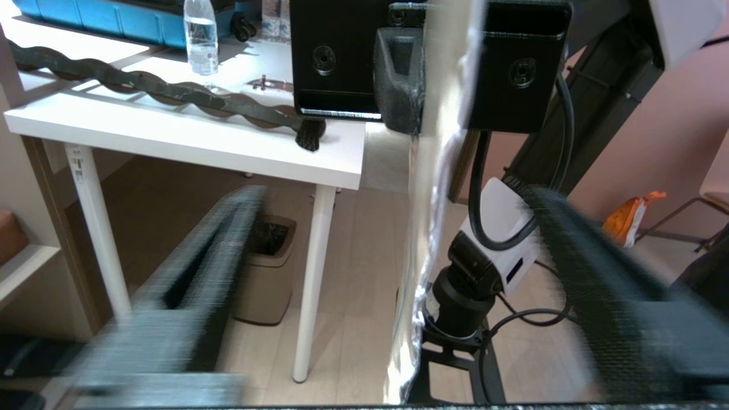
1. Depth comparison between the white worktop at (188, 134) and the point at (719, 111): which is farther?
point at (719, 111)
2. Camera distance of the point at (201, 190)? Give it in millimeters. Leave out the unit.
1652
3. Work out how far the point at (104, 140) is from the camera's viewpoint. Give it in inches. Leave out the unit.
23.3
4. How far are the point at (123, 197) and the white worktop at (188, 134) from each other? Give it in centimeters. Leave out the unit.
110.8
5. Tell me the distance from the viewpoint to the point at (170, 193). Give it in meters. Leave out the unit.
1.585
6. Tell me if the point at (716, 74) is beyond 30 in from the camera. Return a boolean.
True
